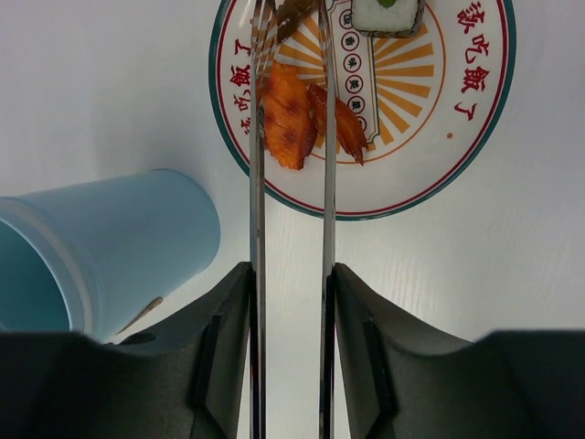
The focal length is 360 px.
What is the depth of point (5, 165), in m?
0.38
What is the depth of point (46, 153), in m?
0.36
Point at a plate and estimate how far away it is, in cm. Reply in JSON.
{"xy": [427, 93], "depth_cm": 23.8}
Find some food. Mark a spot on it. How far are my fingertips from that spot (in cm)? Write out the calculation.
Where the fingertips would meet: pixel (291, 270), depth ≈ 14.9 cm
Food: pixel (390, 18), depth ≈ 21.4 cm
Ahead = object depth - fingertip depth = 21.4 - 14.9 = 6.5 cm
Right of the fingertips ≈ 5.9 cm
Down from the fingertips ≈ -14.3 cm
Total distance = √(ahead² + right² + down²) = √(6.5² + 5.9² + (-14.3)²) = 16.8 cm
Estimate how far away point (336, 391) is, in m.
0.33
